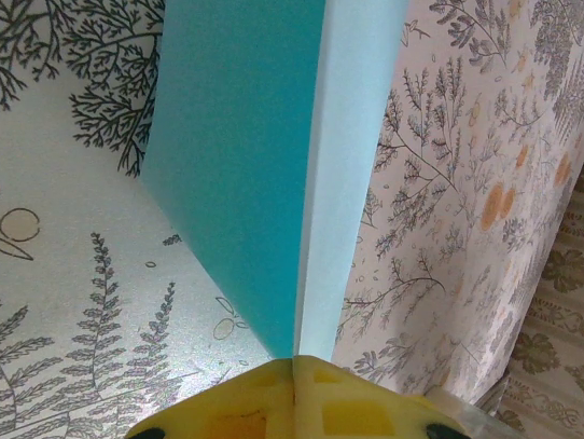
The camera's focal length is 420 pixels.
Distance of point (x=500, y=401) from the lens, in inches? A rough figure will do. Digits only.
27
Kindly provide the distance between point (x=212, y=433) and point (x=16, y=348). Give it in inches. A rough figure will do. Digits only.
2
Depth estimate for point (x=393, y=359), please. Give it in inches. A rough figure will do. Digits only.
11
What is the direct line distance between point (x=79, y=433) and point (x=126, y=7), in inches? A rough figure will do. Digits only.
4
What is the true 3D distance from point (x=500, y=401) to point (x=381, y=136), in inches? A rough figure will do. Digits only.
26
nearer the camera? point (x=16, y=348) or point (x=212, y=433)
point (x=212, y=433)
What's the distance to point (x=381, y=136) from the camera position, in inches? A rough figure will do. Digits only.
7
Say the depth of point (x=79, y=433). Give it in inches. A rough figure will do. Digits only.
4
